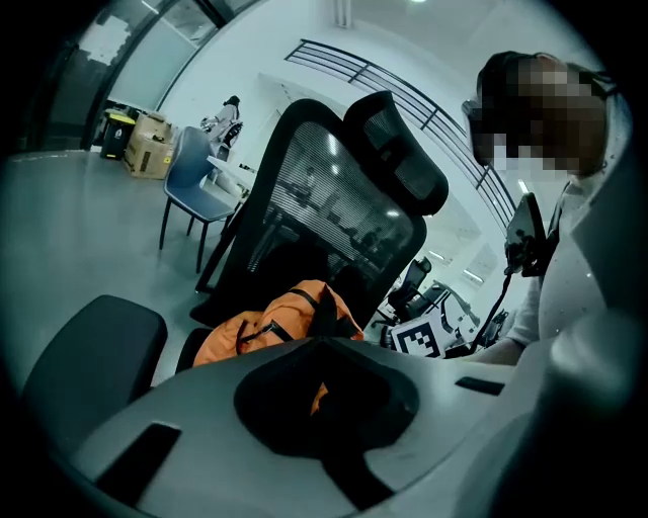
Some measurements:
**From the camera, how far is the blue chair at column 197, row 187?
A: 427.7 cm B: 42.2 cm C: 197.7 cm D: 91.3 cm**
D

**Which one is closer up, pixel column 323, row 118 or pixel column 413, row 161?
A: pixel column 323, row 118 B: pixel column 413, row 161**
A

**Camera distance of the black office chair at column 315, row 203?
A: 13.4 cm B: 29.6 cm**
B

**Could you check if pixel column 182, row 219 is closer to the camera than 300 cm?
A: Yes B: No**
A

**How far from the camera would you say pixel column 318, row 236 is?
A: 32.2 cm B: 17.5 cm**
A

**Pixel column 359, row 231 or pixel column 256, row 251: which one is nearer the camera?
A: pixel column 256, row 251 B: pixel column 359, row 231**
A

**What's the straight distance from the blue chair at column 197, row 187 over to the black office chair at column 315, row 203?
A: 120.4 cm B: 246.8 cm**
A

